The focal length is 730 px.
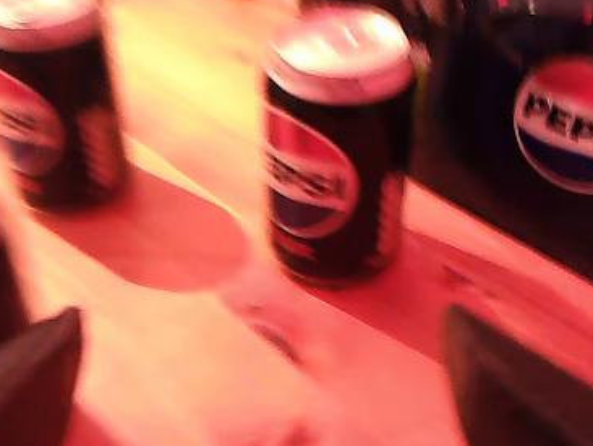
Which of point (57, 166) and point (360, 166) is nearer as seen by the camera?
point (360, 166)

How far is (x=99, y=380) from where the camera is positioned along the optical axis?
0.308 meters

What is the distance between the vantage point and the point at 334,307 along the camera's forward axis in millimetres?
340

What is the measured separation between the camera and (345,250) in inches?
12.97

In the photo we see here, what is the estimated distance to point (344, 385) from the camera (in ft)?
1.006

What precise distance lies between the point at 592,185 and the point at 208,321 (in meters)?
0.178

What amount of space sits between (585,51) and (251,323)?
0.598 feet

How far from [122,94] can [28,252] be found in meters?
0.161

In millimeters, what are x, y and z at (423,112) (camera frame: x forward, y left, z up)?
(379, -65, 57)

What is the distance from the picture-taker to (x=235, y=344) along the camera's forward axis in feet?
1.059

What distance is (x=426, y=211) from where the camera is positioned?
15.44 inches

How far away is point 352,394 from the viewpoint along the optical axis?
30.3 cm

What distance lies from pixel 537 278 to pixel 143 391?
0.615 feet

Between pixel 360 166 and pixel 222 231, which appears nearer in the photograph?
pixel 360 166

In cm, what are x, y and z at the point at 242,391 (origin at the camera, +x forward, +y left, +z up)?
(30.4, 2.2, -6.9)

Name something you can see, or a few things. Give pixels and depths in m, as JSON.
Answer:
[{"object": "cans", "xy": [42, 88], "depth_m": 0.333}]

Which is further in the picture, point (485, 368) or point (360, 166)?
point (360, 166)

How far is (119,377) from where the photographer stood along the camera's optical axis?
0.310 metres
